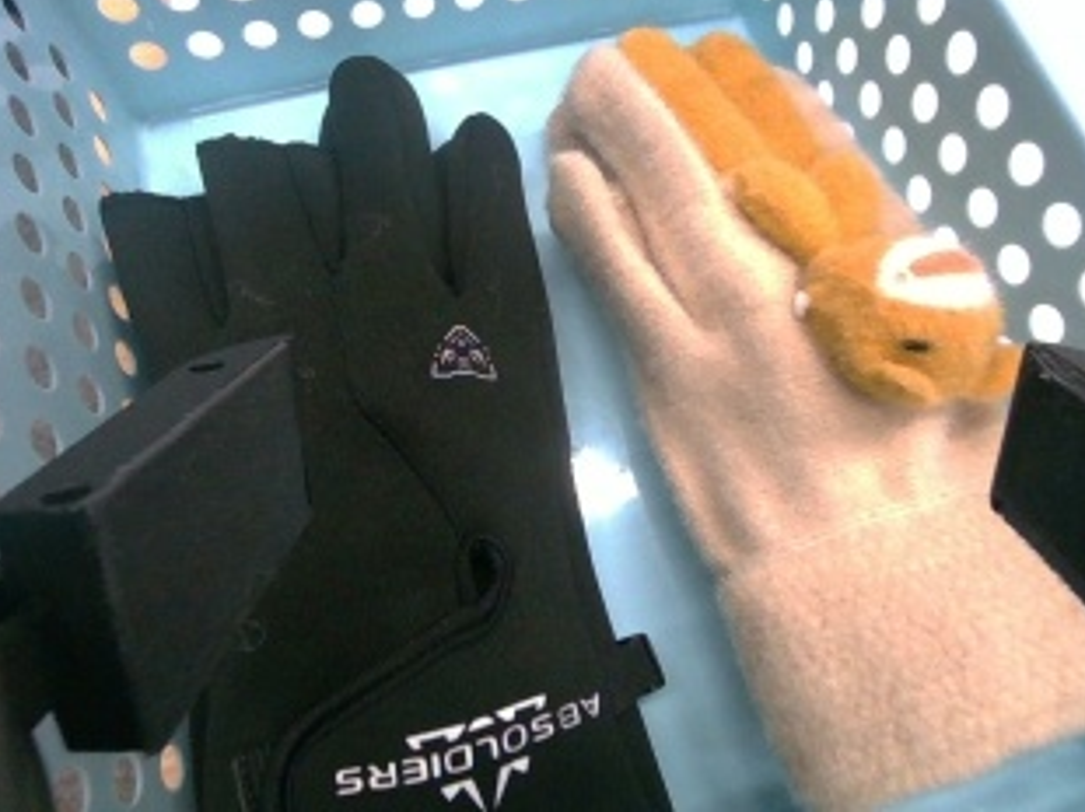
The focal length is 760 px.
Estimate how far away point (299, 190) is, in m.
0.175
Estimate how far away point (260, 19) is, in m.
0.203
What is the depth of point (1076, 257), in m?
0.149
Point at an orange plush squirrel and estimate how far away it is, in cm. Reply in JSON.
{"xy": [897, 299], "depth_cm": 14.7}
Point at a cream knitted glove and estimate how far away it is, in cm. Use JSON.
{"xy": [929, 659], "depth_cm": 14.5}
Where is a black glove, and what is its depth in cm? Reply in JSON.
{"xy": [432, 684], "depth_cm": 13.5}
